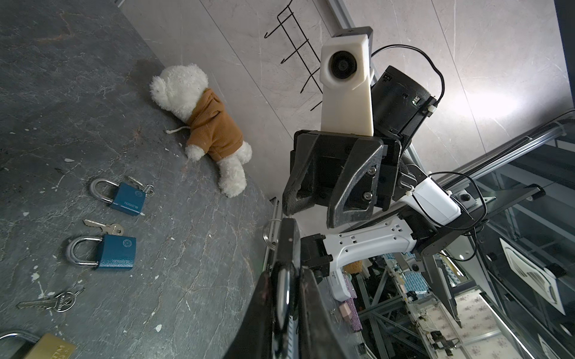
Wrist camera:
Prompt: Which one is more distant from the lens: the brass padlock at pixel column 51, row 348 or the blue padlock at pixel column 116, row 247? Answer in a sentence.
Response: Measured from the camera, the farther of the brass padlock at pixel column 51, row 348 and the blue padlock at pixel column 116, row 247 is the blue padlock.

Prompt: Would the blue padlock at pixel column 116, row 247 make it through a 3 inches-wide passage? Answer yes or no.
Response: yes

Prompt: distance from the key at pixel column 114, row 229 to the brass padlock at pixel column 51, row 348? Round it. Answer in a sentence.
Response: Going straight from the key at pixel column 114, row 229 to the brass padlock at pixel column 51, row 348 covers 5 inches.

